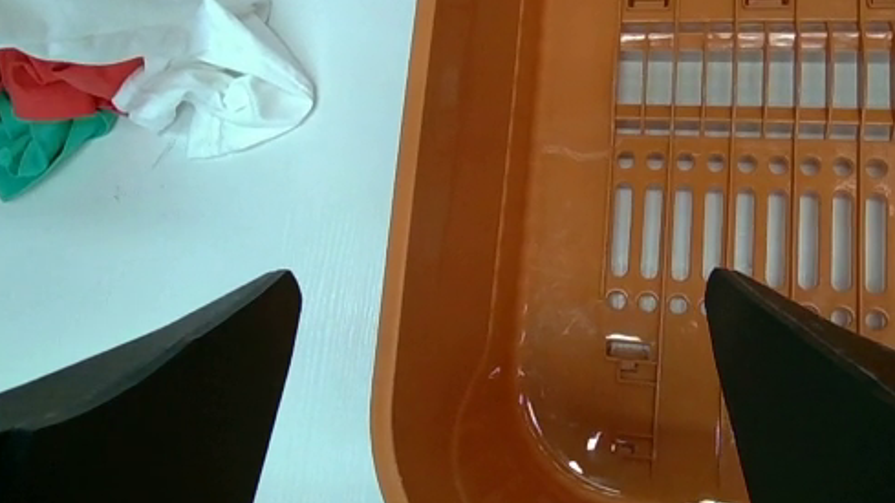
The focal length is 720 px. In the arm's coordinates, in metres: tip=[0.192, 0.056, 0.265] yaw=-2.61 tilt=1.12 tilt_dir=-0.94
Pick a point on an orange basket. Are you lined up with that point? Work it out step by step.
Orange basket: at (753, 19)
Spot straight below the gripper: (599, 340)
Error right in the image ≈ 0.091 m
Error up in the image ≈ 0.173 m
Image right, in the arm's axes = (cos(yaw), sin(yaw)) = (cos(-2.61), sin(-2.61)) = (-0.862, -0.507)
Image up, in the arm's axes = (-sin(yaw), cos(yaw)) = (0.507, -0.862)
Move = error right * image right + error up * image up = 0.091 * (-0.862, -0.507) + 0.173 * (0.507, -0.862) = (0.009, -0.195) m
Goal = tip + move = (0.192, 0.056) + (0.009, -0.195) = (0.201, -0.139) m
Length of the move = sqrt(0.009^2 + (-0.195)^2) = 0.195 m
Lined up (within 0.02 m)? 0.195 >= 0.02, so no
